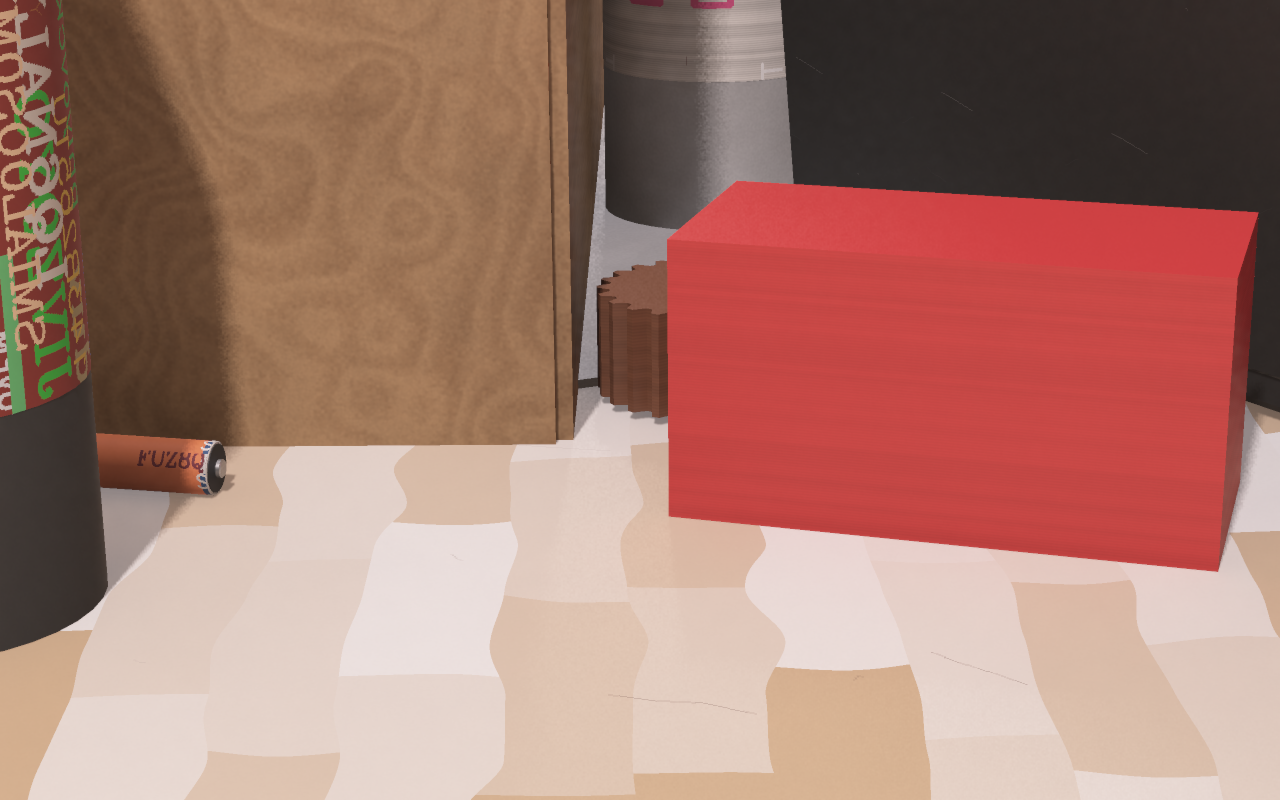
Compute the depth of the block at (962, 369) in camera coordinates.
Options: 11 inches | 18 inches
18 inches

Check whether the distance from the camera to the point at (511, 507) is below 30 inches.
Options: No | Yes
Yes

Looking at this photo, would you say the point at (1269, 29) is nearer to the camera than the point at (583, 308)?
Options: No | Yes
Yes

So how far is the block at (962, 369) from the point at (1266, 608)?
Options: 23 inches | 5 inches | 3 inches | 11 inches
3 inches

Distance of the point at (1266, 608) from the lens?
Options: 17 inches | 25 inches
17 inches

